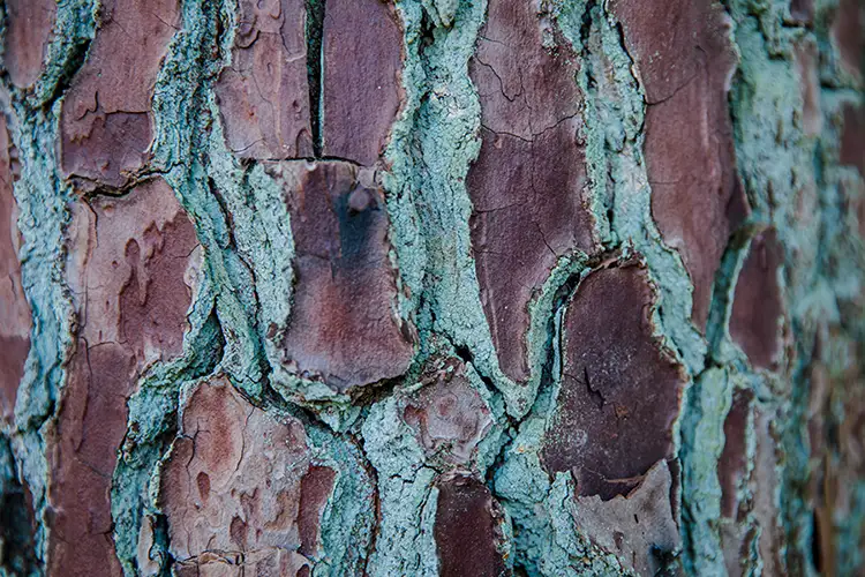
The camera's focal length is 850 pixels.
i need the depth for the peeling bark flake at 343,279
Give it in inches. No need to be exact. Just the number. 10
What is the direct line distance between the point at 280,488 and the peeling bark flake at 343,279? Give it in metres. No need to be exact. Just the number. 0.06
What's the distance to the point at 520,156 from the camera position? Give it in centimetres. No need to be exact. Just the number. 26
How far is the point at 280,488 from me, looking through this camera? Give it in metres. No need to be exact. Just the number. 0.25
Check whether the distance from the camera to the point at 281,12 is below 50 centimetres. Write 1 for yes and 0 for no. 1
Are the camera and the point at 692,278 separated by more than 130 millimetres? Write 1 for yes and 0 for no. 1
